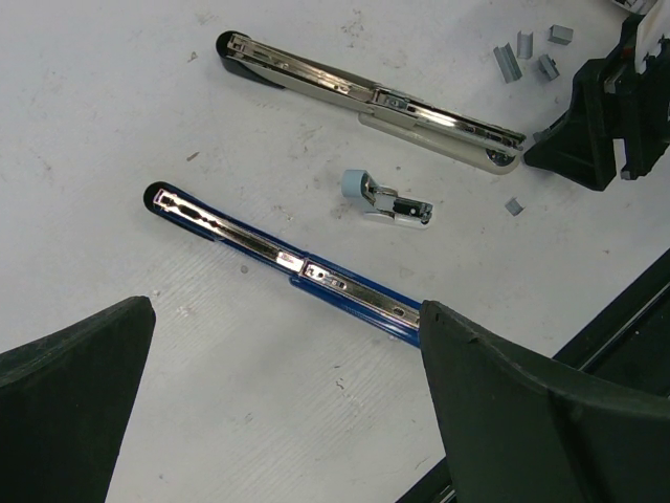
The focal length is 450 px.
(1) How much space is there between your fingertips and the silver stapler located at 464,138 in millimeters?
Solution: About 317 millimetres.
